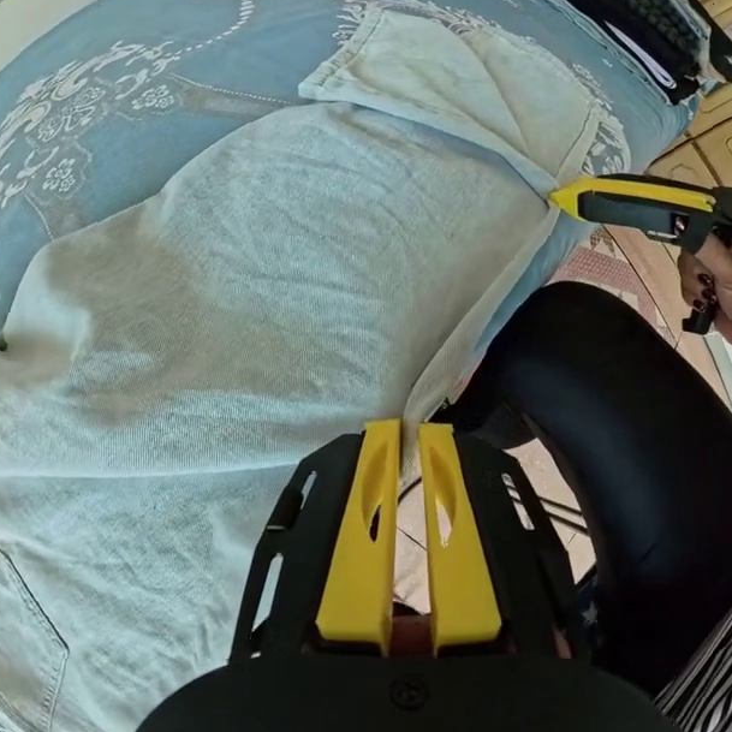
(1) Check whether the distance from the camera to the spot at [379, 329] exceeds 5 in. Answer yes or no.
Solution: yes
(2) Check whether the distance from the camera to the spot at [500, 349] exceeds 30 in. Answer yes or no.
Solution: no
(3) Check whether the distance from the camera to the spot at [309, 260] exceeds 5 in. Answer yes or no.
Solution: yes
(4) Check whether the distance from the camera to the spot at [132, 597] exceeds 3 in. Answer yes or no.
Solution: yes
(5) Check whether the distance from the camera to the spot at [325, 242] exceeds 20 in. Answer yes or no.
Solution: no
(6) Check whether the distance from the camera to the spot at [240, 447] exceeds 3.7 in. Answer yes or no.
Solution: yes
